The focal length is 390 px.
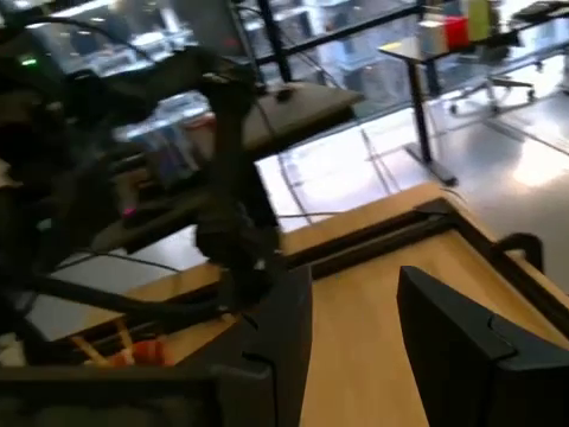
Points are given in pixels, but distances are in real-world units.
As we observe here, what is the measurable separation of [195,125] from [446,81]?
9.292 ft

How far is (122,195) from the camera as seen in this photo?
361 mm

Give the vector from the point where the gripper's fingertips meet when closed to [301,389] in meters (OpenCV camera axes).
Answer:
(-0.018, 0.020, -0.024)

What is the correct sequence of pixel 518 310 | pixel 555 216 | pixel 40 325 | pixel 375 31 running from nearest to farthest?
pixel 518 310 < pixel 40 325 < pixel 555 216 < pixel 375 31

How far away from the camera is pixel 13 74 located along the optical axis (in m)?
0.355

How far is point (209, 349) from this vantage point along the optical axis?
0.063m

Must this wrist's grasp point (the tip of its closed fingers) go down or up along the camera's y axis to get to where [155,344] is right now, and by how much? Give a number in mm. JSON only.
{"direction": "down", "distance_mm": 137}

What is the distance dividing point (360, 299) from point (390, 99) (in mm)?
3418

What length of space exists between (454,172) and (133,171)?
2.446m

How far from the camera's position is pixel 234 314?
65.4 centimetres

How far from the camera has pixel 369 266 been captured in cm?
64.4

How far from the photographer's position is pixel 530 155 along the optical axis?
90.76 inches

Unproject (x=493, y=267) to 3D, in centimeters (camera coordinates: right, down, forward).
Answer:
(31.0, 8.0, 53.8)

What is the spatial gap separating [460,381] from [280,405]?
0.032 m

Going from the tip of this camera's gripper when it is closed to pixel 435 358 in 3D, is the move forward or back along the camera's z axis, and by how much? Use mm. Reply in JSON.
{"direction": "back", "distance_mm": 32}

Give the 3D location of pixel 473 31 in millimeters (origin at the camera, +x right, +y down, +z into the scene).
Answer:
(1020, -984, 1963)

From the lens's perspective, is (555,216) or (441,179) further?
(441,179)

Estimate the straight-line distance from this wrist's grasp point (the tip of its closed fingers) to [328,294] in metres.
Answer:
0.526

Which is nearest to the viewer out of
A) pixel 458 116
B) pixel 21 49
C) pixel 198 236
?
pixel 21 49

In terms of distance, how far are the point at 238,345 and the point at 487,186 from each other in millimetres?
2457

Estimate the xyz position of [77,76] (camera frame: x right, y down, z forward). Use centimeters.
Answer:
(-20.7, -13.8, 40.7)

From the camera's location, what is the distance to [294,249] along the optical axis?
0.754 m

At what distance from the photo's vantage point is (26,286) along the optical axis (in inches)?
23.98

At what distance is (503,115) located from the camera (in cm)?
291.1

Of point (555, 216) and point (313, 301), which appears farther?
point (555, 216)

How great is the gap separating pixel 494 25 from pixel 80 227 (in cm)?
237.4

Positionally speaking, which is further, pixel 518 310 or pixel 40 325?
pixel 40 325
